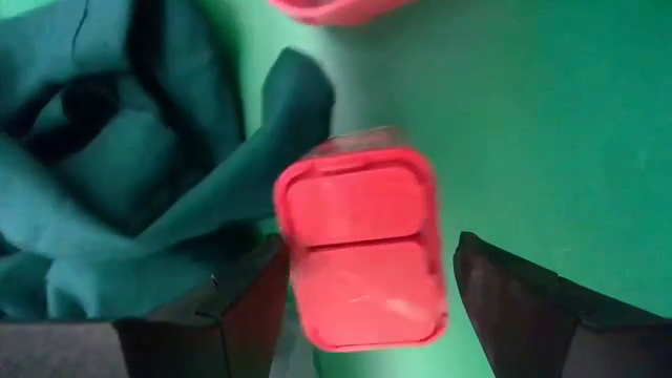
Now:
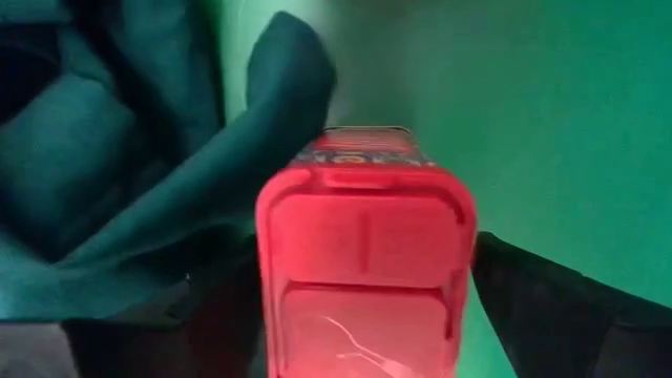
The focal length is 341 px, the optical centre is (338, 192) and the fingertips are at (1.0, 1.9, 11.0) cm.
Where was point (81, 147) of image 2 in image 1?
[139, 161]
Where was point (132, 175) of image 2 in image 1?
[177, 181]
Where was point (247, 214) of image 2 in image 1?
[263, 209]
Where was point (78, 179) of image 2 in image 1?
[138, 185]
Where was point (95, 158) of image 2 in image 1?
[149, 168]
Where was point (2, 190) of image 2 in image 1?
[87, 196]
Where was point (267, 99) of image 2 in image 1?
[277, 116]
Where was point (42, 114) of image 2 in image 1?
[109, 140]
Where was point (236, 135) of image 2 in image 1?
[253, 146]
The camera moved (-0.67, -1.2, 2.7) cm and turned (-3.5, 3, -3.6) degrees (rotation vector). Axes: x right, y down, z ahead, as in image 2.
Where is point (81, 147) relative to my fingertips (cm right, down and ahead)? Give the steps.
In image 1: (139, 161)
Lens distortion: small
Corrected for the turn = (139, 161) rotated by (3.5, -3, 3.6) degrees = (116, 125)
Parallax in x = 116 - 81 = 35 px
Pixels from centre = 116 - 338 = -222 px
Depth = (focal length × move right - pixels from centre × move ahead) / parallax = (341 × (-0.67) - (-222) × 2.7) / 35 = (-228.47 - (-599.4)) / 35 = 370.93 / 35 = 10.6 cm
Right of the camera = (x - centre x) × depth / focal length = (81 - 338) × 10.6 / 341 = -8.0 cm
Down from the camera = (y - centre y) × depth / focal length = (147 - 192) × 10.6 / 341 = -1.4 cm
From the fingertips = (right, down, depth) - fingertips = (-8.0, -1.4, 10.6) - (1.0, 1.9, 11.0) = (-9.0, -3.3, -0.4) cm
Between the fingers? no
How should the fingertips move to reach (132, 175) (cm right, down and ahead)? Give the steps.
In image 1: (177, 181)
Lens distortion: small
Corrected for the turn = (177, 181) rotated by (3.5, -3, 3.6) degrees = (155, 149)
Parallax in y = 149 - 175 = -26 px
Pixels from centre = 149 - 192 = -43 px
Depth = (focal length × move down - pixels from centre × move ahead) / parallax = (341 × (-1.2) - (-43) × 2.7) / (-26) = (-409.2 - (-116.1)) / (-26) = -293.1 / (-26) = 11.3 cm
Right of the camera = (x - centre x) × depth / focal length = (132 - 338) × 11.3 / 341 = -6.8 cm
Down from the camera = (y - centre y) × depth / focal length = (175 - 192) × 11.3 / 341 = -0.6 cm
From the fingertips = (right, down, depth) - fingertips = (-6.8, -0.6, 11.3) - (1.0, 1.9, 11.0) = (-7.8, -2.5, 0.3) cm
Between the fingers? no
